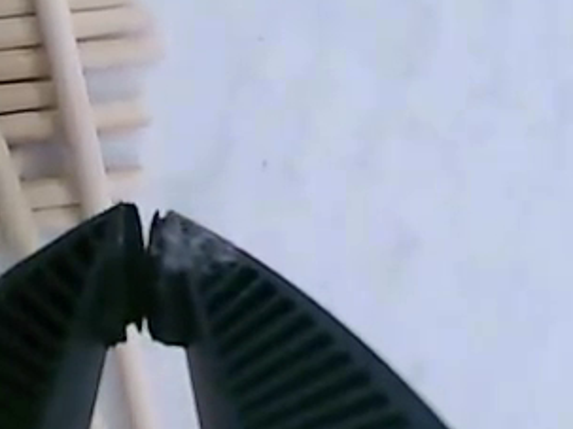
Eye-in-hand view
- what depth is point <399, 142> at
No need to be exact.
- ~17 centimetres
- Can you tell how far point <360, 267> is from the camera? No need to be exact.
- ~17 centimetres
- What's the depth of point <511, 235> in this frame? No need to be exact.
- ~17 centimetres
